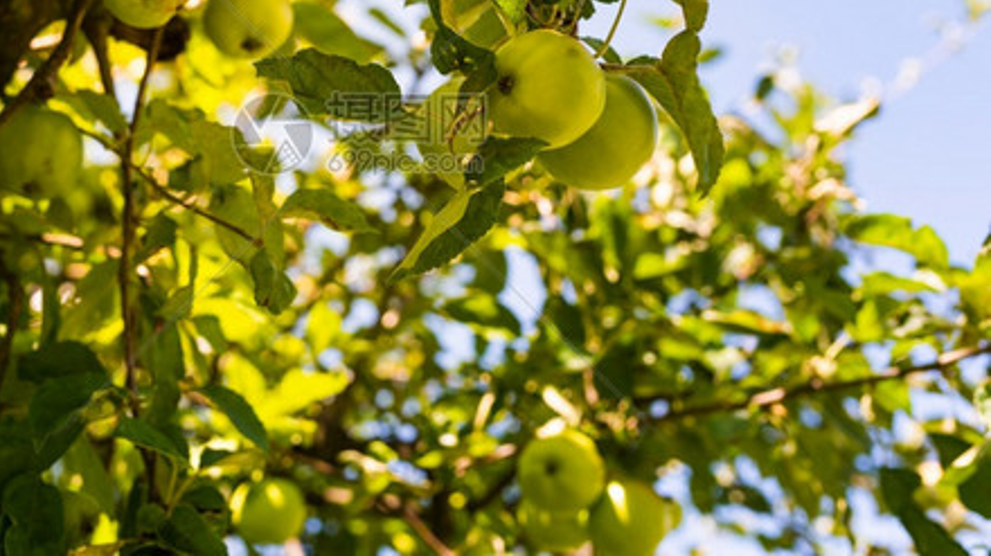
The distance separating the green leaf near (685, 102) and the dark green leaf near (336, 86) is roughly 7 inches.
From the viewpoint of this photo, the green apple near (609, 140) is 34 inches away.
The depth of the green leaf near (685, 102) is 33 inches.
Judging by eye, the dark green leaf near (336, 86) is 33 inches from the camera.
The 3D distance between the yellow-green apple near (546, 88) and the green apple near (609, 140) comes to 3 inches.
The depth at the yellow-green apple near (546, 88) is 31 inches.
A string stretched from the surface at (203, 154) to the surface at (21, 154) would measure 5 inches.
Along the camera's viewing axis, the surface at (21, 154) is 41 inches out.
